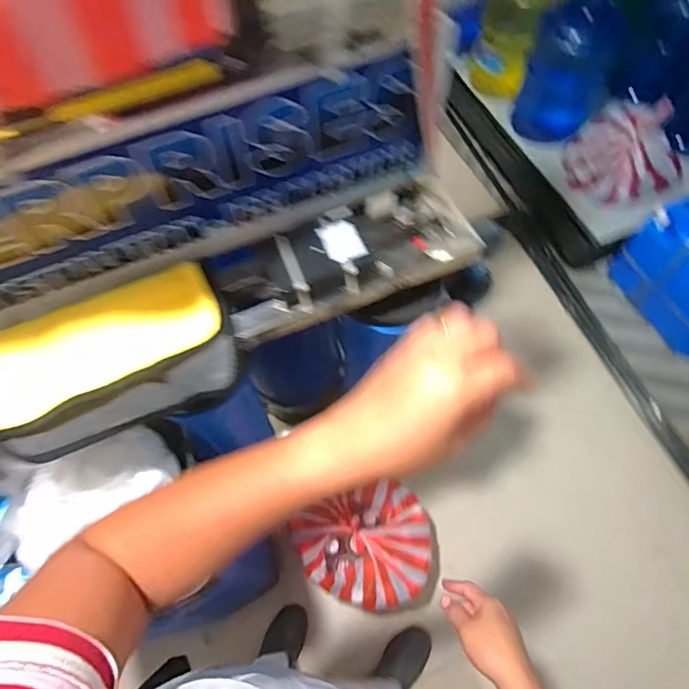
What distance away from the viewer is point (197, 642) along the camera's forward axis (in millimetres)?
1162

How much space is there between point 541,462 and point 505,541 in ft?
0.845

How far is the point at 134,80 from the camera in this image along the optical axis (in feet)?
0.995

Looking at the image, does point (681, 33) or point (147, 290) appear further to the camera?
point (681, 33)

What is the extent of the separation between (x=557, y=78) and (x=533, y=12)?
0.223 m

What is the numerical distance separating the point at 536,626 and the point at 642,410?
2.245 ft

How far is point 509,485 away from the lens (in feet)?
4.946

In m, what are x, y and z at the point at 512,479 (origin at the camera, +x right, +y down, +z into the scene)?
(0.513, 0.415, 1.510)

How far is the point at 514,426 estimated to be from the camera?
1552 mm

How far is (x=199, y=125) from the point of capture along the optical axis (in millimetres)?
386

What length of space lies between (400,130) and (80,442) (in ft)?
1.407

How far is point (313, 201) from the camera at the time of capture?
0.520 meters

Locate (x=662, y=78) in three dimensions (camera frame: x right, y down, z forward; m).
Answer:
(1.078, -0.902, 1.686)

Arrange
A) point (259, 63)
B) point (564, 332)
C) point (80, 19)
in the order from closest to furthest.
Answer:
point (80, 19) < point (259, 63) < point (564, 332)

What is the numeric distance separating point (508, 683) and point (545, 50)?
1.764 m

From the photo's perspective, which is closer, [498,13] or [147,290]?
[147,290]

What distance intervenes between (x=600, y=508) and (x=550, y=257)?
2.674ft

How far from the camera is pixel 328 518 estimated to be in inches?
46.45

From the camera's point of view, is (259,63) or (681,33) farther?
(681,33)

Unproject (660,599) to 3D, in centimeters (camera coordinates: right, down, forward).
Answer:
(80.9, 65.6, 127.4)

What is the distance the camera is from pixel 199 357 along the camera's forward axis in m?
0.448

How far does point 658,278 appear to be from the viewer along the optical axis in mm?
1495

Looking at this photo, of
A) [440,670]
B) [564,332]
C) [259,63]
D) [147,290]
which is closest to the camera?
[259,63]
